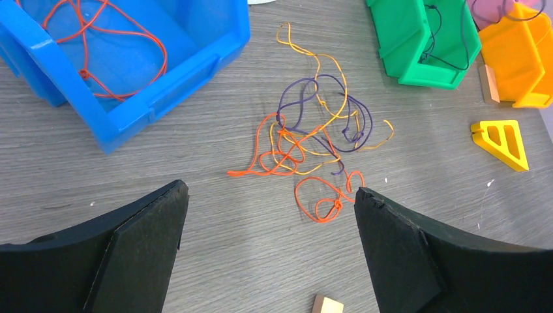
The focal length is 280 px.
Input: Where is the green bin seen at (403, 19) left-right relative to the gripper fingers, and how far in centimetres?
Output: 17.5 centimetres right
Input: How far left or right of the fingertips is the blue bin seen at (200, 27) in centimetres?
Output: 6.8 centimetres left
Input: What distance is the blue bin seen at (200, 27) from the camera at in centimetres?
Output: 26.5 centimetres
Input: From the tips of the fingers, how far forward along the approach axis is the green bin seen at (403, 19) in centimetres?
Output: 30.0 centimetres
